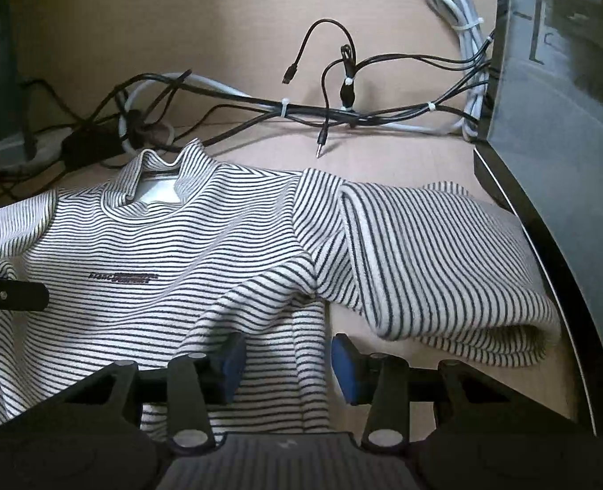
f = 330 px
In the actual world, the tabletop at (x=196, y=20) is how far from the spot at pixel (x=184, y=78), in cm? ~7.3 centimetres
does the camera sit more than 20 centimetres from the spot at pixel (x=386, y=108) yes
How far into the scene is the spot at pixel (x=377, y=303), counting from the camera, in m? ~0.117 metres
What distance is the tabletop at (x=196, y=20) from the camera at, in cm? ~28.8 centimetres
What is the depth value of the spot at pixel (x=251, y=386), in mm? ~141 millimetres
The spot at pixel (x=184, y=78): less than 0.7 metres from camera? yes
